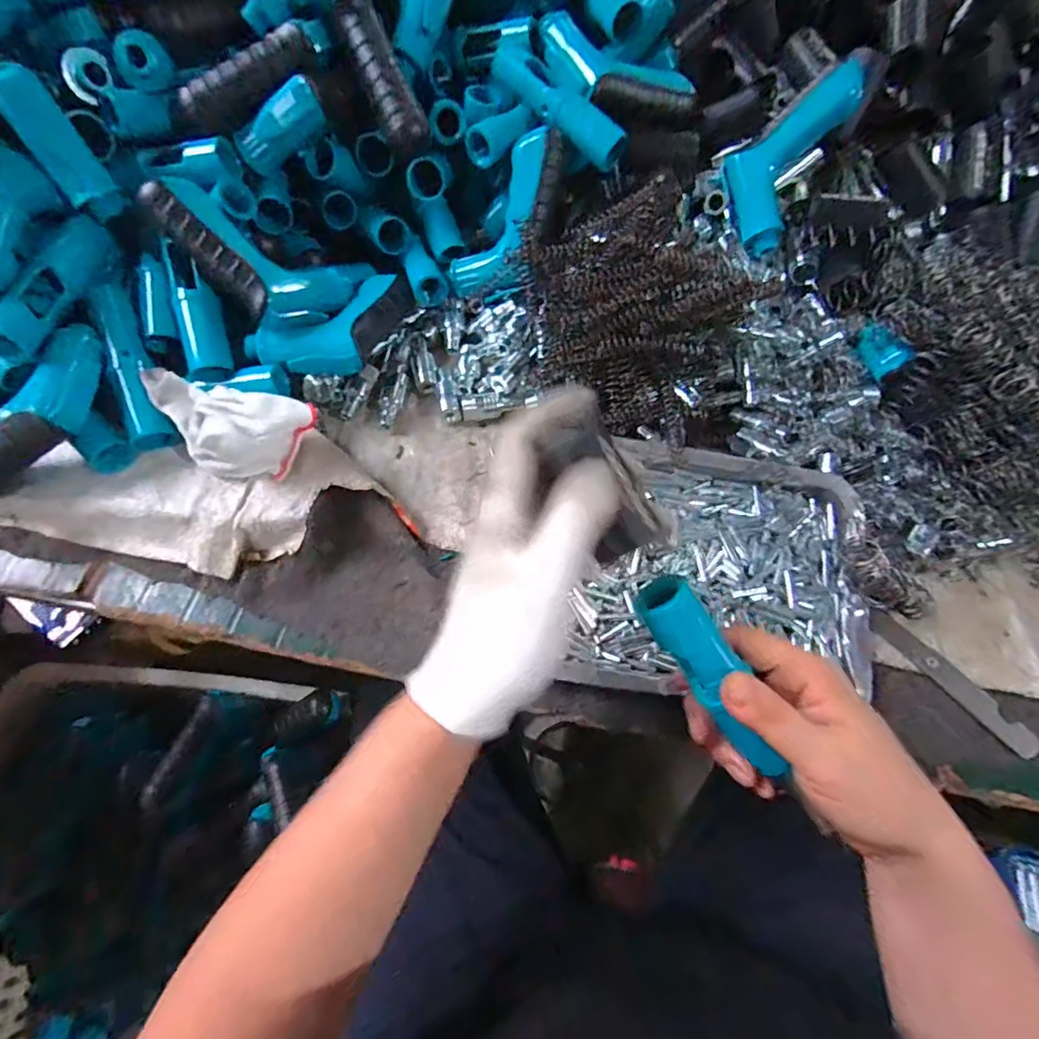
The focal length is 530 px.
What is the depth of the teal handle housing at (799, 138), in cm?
43.7
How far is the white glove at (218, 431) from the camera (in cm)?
37.7
